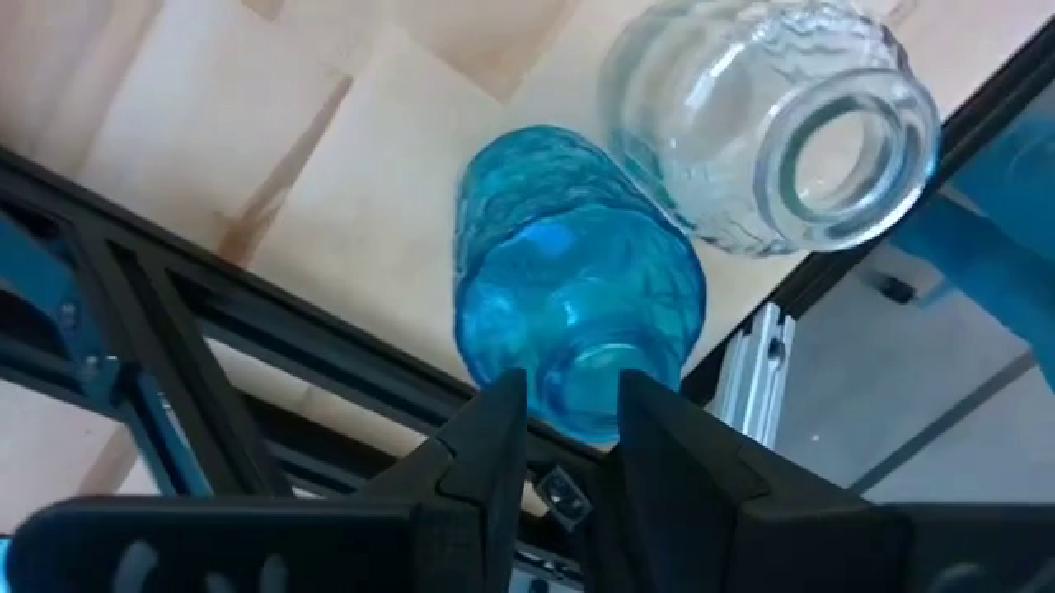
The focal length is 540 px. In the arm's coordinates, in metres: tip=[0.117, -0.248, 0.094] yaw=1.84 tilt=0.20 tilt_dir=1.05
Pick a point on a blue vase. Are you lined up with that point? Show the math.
Blue vase: at (581, 295)
Going straight down, the gripper lands at: (577, 386)
Error right in the image ≈ 0.002 m
Error up in the image ≈ 0.015 m
Image right, in the arm's axes = (cos(yaw), sin(yaw)) = (cos(1.84), sin(1.84)) = (-0.266, 0.964)
Image up, in the arm's axes = (-sin(yaw), cos(yaw)) = (-0.964, -0.266)
Move = error right * image right + error up * image up = 0.002 * (-0.266, 0.964) + 0.015 * (-0.964, -0.266) = (-0.015, -0.002) m
New position = tip + move = (0.117, -0.248) + (-0.015, -0.002) = (0.102, -0.250) m
Distance to move = sqrt((-0.015)^2 + (-0.002)^2) = 0.015 m
Lined up (within 0.02 m)? 0.015 < 0.02, so yes
